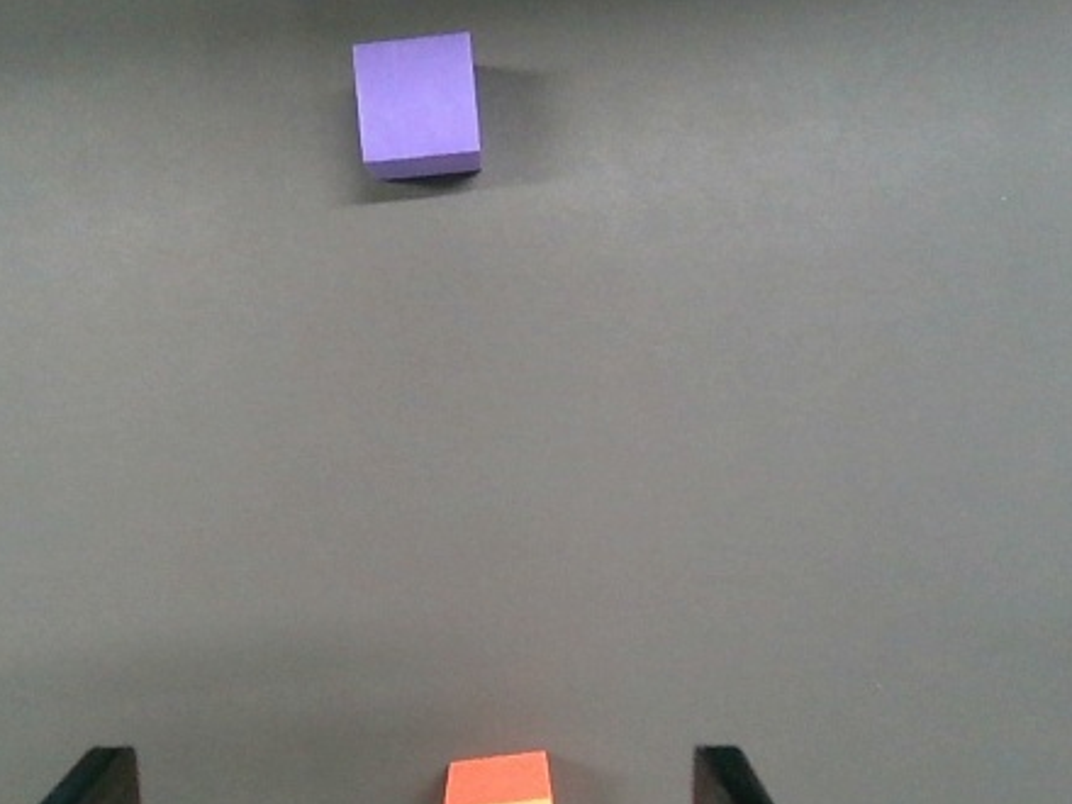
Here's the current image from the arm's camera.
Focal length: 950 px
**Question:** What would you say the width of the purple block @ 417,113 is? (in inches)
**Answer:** 2 inches

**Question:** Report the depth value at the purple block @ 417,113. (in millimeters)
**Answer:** 478 millimeters

